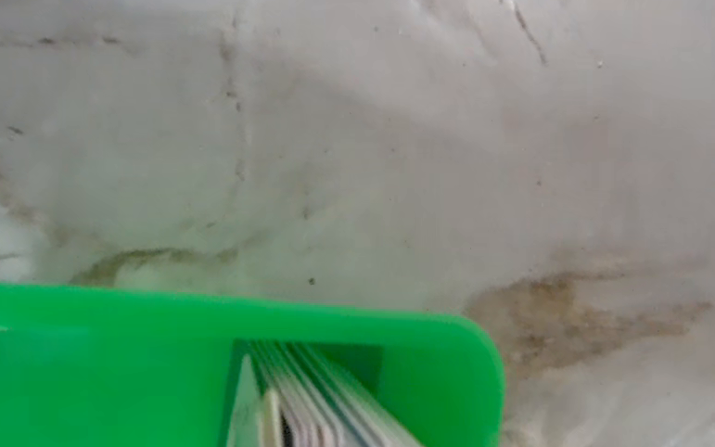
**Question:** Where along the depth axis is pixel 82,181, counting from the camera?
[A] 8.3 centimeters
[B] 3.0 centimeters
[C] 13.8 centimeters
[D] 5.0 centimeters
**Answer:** [C] 13.8 centimeters

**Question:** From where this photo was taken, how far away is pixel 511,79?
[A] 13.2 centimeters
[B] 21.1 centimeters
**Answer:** [A] 13.2 centimeters

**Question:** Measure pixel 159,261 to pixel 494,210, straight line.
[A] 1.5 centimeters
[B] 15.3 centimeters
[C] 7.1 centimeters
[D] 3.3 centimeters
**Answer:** [C] 7.1 centimeters

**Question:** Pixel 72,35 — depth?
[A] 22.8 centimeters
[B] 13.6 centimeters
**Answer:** [B] 13.6 centimeters

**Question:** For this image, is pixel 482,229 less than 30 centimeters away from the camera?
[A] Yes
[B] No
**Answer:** [A] Yes

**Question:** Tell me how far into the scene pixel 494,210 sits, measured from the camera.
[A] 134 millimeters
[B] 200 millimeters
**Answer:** [A] 134 millimeters

